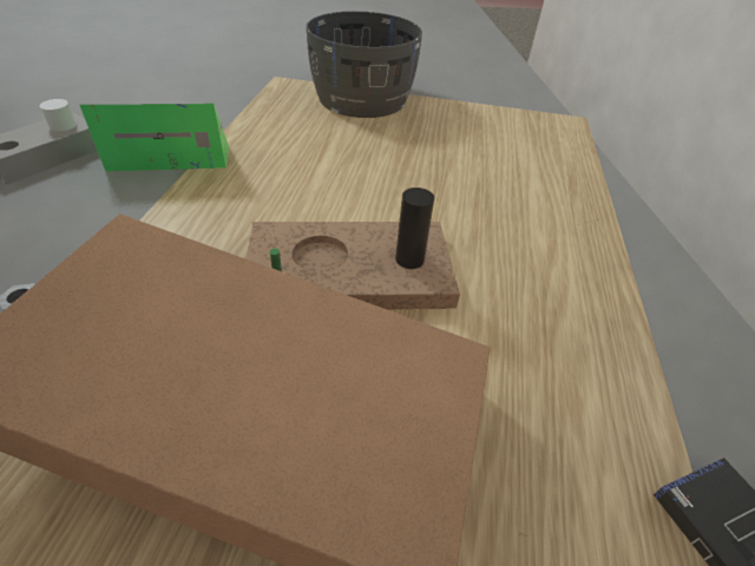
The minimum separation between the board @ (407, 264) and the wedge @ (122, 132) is 3.9 inches.
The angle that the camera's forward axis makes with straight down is 46°.
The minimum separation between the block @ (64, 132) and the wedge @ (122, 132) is 0.4 inches.
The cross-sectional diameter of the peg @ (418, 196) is 0.8 inches.
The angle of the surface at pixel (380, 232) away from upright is 90°.
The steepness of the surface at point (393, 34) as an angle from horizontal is 87°.
